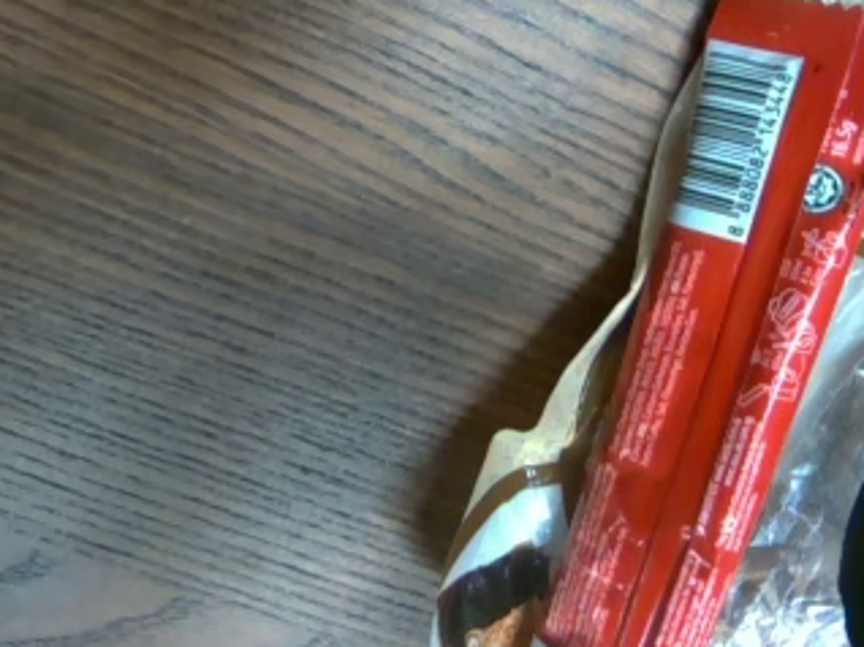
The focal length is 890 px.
Q: Which side edge, right or left, would the barcode leave the frame through if it took the shortest horizontal path out?
A: right
Q: To centre the barcode in the next shot, should the wrist yaw left or right?
A: right
Q: If you counted objects on each side of the photo's vertical midline, which side's count, right or left, would include the red bar wrapper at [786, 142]?
A: right
